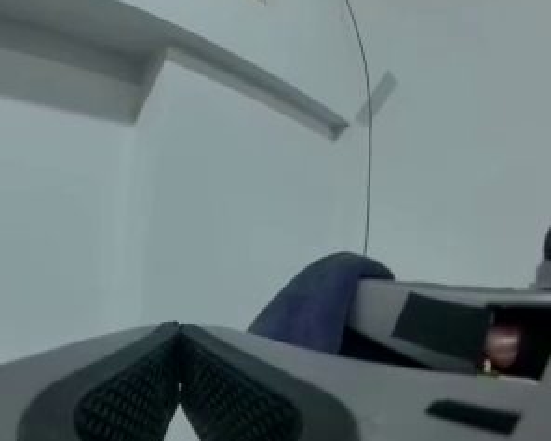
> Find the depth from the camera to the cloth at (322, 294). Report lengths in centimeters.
12.9 cm.
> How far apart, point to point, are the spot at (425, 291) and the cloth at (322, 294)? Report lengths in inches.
1.6 in.
